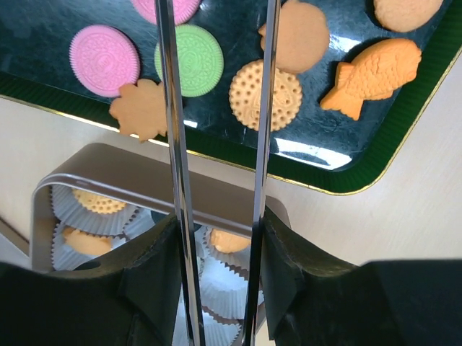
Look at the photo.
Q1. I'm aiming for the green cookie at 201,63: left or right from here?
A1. Left.

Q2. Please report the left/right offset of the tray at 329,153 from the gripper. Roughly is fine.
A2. Right 81 mm.

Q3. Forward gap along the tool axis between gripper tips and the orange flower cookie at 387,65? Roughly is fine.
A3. 85 mm.

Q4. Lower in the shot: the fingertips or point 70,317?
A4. Point 70,317.

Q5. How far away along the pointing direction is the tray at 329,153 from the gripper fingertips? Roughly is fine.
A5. 74 mm.

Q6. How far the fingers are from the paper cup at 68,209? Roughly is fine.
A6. 149 mm.

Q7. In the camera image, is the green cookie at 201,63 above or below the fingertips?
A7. Above.

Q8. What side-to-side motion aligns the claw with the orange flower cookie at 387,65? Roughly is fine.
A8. Right 103 mm.

